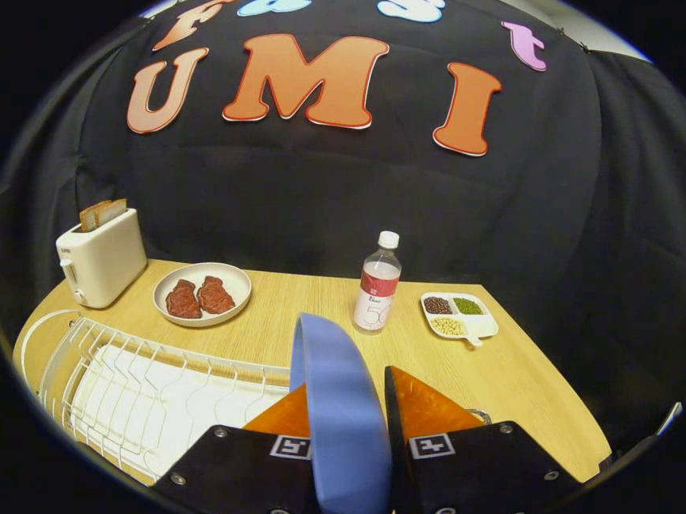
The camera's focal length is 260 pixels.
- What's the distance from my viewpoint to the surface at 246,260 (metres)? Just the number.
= 0.625
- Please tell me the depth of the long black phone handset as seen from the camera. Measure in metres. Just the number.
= No long black phone handset visible.
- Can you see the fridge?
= No.
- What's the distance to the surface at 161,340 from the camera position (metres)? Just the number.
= 0.314
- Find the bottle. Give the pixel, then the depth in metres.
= 378,284, 0.363m
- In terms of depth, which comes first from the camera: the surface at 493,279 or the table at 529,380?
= table at 529,380
